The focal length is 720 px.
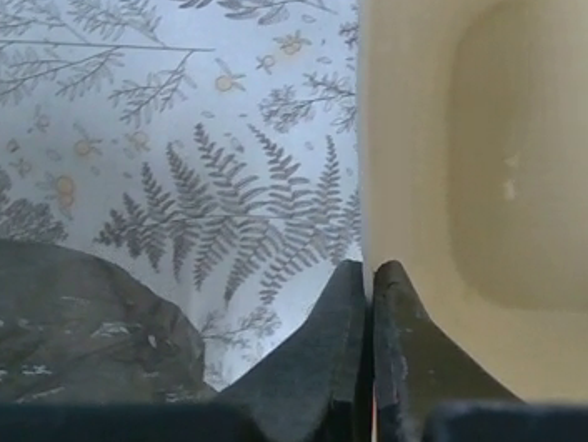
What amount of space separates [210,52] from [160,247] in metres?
0.112

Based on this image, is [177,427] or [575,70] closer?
[177,427]

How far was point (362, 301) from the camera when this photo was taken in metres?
0.116

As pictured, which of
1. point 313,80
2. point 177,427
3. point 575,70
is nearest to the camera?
point 177,427

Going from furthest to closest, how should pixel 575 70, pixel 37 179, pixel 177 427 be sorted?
pixel 37 179
pixel 575 70
pixel 177 427

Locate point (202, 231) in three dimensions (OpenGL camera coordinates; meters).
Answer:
(-0.049, -0.005, -0.409)

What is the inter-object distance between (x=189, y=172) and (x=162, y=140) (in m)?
0.023

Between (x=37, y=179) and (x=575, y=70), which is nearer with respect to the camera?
(x=575, y=70)

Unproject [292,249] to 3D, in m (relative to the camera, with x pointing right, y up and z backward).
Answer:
(0.000, -0.015, -0.402)

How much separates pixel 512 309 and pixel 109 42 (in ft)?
0.838

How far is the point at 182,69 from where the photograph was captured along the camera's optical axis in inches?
15.59

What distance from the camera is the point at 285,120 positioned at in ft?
1.281

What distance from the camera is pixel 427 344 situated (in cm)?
9.5

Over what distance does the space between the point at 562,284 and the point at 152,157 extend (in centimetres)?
22.8

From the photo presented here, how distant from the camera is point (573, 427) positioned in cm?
3.2

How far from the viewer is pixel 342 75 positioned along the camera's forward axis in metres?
0.381

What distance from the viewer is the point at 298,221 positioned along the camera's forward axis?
0.398 meters

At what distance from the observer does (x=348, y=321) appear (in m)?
0.105

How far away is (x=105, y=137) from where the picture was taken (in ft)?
1.347

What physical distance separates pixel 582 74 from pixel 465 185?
0.221ft

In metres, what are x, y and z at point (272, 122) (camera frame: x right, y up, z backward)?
(-0.011, 0.054, -0.392)

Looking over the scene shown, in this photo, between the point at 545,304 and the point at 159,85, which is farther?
the point at 159,85
